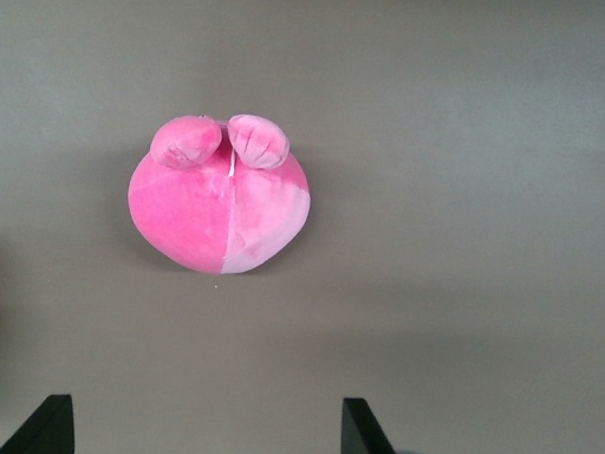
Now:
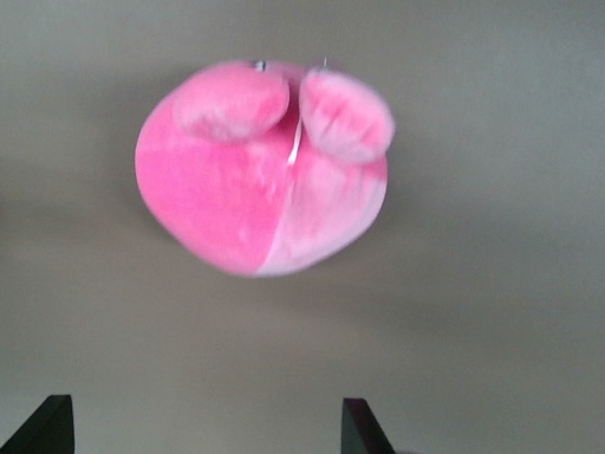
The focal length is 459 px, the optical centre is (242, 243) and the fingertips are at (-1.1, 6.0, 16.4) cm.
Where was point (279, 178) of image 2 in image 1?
[225, 186]
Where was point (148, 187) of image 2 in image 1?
[139, 215]
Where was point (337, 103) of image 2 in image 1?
[248, 129]
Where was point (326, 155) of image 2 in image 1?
[254, 168]
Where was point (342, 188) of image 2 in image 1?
[270, 191]
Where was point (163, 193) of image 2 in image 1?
[150, 216]
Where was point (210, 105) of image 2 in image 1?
[172, 140]
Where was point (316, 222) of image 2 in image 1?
[257, 216]
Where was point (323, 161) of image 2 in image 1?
[252, 173]
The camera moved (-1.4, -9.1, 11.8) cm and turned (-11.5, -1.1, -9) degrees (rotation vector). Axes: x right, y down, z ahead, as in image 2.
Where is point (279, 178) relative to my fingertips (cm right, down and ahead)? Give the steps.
Match in image 1: (225, 186)
Lens distortion: small
Without the rotation = (225, 186) rotated by (11.5, 1.1, 9) degrees = (250, 88)
Disparity in y = 88 - 178 = -90 px
Pixels from centre = 88 - 243 = -155 px
Depth = (focal length · move down - pixels from centre · move ahead) / disparity = (459 · (-9.1) - (-155) · 11.8) / (-90) = (-4176.9 - (-1829)) / (-90) = -2347.9 / (-90) = 26.1 cm
Right of the camera = (x - centre x) · depth / focal length = (279 - 242) · 26.1 / 459 = 2.1 cm
Down from the camera = (y - centre y) · depth / focal length = (178 - 243) · 26.1 / 459 = -3.7 cm
Offset = (right, down, depth) - fingertips = (2.1, -3.7, 26.1) - (-1.1, 6.0, 16.4) = (3.2, -9.7, 9.7) cm
Is that point where the fingertips would close? no
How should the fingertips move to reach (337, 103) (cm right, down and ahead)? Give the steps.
Match in image 1: (248, 129)
Lens distortion: small
Without the rotation = (248, 129) rotated by (11.5, 1.1, 9) degrees = (284, 28)
Disparity in y = 28 - 103 = -75 px
Pixels from centre = 28 - 243 = -215 px
Depth = (focal length · move down - pixels from centre · move ahead) / disparity = (459 · (-9.1) - (-215) · 11.8) / (-75) = (-4176.9 - (-2537)) / (-75) = -1639.9 / (-75) = 21.9 cm
Right of the camera = (x - centre x) · depth / focal length = (337 - 242) · 21.9 / 459 = 4.5 cm
Down from the camera = (y - centre y) · depth / focal length = (103 - 243) · 21.9 / 459 = -6.7 cm
Offset = (right, down, depth) - fingertips = (4.5, -6.7, 21.9) - (-1.1, 6.0, 16.4) = (5.6, -12.7, 5.5) cm
Is that point where the fingertips would close? no
